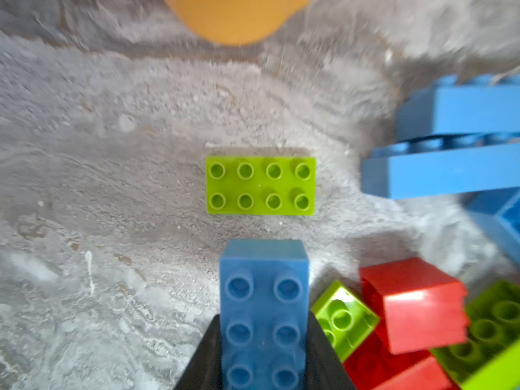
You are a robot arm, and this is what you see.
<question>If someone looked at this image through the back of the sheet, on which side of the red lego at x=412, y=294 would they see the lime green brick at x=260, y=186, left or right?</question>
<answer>right</answer>
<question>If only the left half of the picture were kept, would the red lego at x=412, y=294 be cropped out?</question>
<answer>yes</answer>
